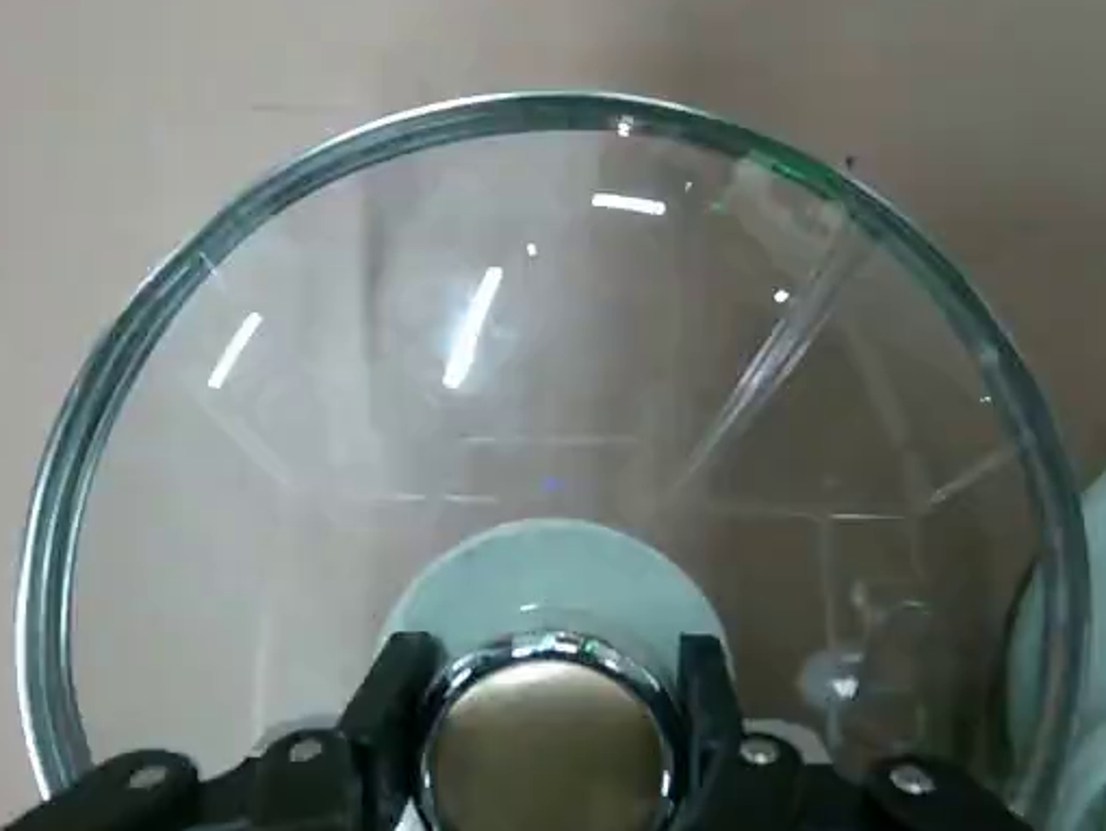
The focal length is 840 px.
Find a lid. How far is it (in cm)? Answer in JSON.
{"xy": [610, 311], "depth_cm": 24.7}
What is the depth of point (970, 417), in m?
0.23
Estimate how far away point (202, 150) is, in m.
0.28
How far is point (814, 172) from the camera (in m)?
0.19
